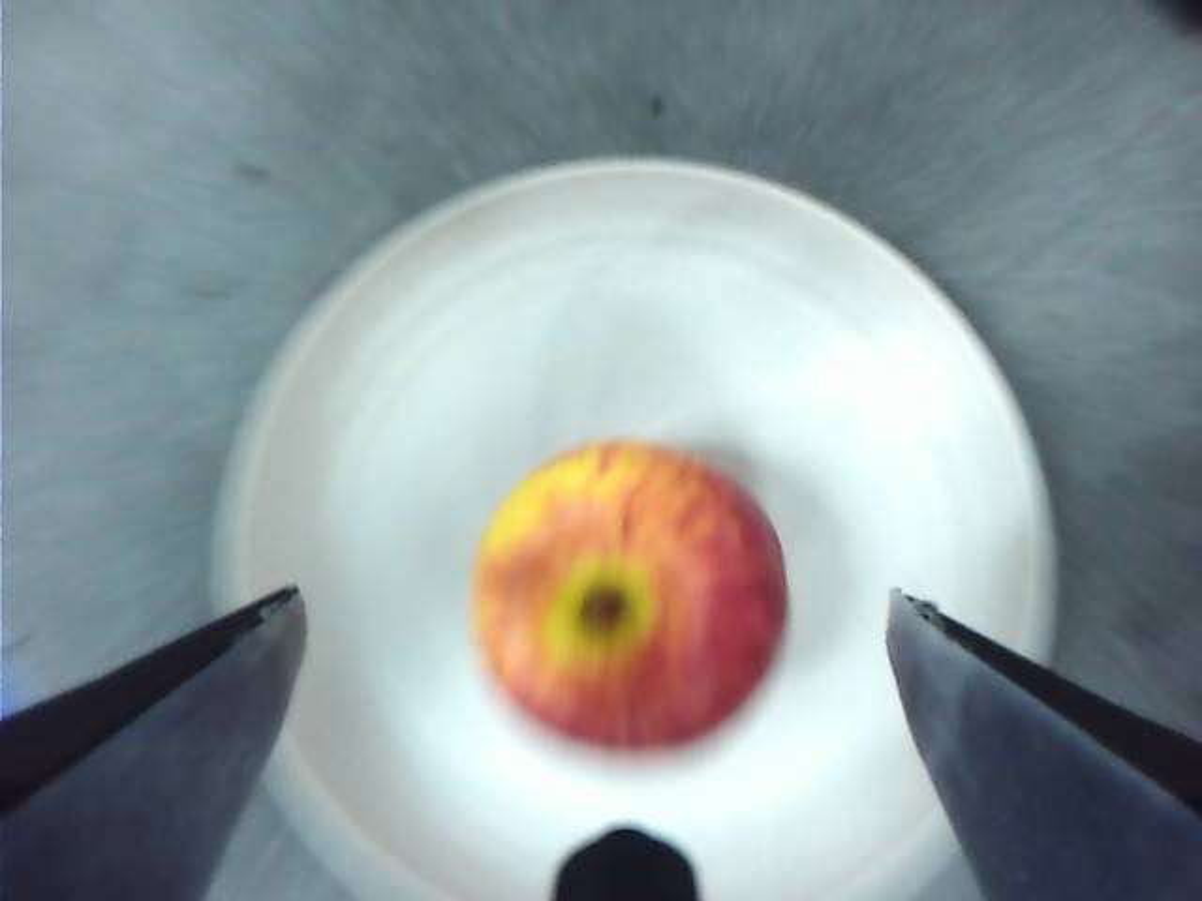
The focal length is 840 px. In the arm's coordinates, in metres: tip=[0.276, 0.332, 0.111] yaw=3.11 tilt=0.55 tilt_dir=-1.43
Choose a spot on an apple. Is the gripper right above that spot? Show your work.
Apple: at (630, 592)
Spot straight below the gripper: (630, 607)
Gap right in the picture ~ 0.000 m
Gap up in the picture ~ 0.003 m
Picture right, in the arm's axes = (cos(yaw), sin(yaw)) = (cos(3.11), sin(3.11)) = (-1.000, 0.032)
Picture up, in the arm's axes = (-sin(yaw), cos(yaw)) = (-0.032, -1.000)
Move = gap right * picture right + gap up * picture up = 0.000 * (-1.000, 0.032) + 0.003 * (-0.032, -1.000) = (0.000, -0.003) m
Goal = tip + move = (0.276, 0.332) + (0.000, -0.003) = (0.276, 0.329) m
Distance to move = sqrt(0.000**2 + (-0.003)**2) = 0.003 m
Lined up (within 0.02 m)? 0.003 < 0.02, so yes
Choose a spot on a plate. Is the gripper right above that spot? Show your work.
Plate: at (808, 338)
Spot straight below the gripper: (630, 607)
Gap right in the picture ~ 0.043 m
Gap up in the picture ~ 0.070 m
Picture right, in the arm's axes = (cos(yaw), sin(yaw)) = (cos(3.11), sin(3.11)) = (-1.000, 0.032)
Picture up, in the arm's axes = (-sin(yaw), cos(yaw)) = (-0.032, -1.000)
Move = gap right * picture right + gap up * picture up = 0.043 * (-1.000, 0.032) + 0.070 * (-0.032, -1.000) = (-0.045, -0.069) m
Goal = tip + move = (0.276, 0.332) + (-0.045, -0.069) = (0.231, 0.263) m
Distance to move = sqrt((-0.045)**2 + (-0.069)**2) = 0.082 m
Lined up (within 0.02 m)? 0.082 >= 0.02, so no
